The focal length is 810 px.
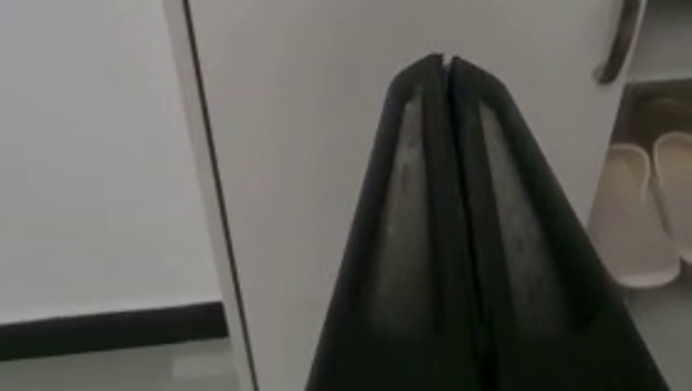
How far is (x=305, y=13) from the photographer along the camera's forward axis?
0.383m

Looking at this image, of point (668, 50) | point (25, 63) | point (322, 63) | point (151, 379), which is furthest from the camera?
point (151, 379)

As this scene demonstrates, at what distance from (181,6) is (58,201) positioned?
0.562 m

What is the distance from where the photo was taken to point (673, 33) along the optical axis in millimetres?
587

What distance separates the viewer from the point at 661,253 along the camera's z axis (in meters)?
0.702

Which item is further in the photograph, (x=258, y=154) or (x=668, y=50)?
(x=668, y=50)

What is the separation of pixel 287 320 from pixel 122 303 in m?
0.496

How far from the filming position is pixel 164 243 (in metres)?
0.939

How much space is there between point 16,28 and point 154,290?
1.285 ft

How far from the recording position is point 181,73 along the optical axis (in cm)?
39.0

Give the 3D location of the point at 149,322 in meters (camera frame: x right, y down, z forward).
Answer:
(-0.239, 0.153, 1.022)

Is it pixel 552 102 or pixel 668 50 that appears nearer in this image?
pixel 552 102

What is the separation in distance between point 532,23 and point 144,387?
764 mm

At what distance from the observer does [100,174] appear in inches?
33.42

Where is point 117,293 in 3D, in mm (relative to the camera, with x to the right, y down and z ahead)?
(-271, 114, 993)

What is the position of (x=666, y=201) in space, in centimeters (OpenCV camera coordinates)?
(29.6, 0.5, 73.8)

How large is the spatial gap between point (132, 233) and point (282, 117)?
53.7 cm

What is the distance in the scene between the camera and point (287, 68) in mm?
404

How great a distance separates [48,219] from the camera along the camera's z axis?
88.6cm

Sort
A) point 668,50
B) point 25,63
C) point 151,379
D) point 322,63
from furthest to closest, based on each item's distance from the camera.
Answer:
point 151,379 → point 25,63 → point 668,50 → point 322,63

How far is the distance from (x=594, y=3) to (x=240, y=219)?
23.2 centimetres

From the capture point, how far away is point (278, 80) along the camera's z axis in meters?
0.410

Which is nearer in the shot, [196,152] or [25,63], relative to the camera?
[196,152]
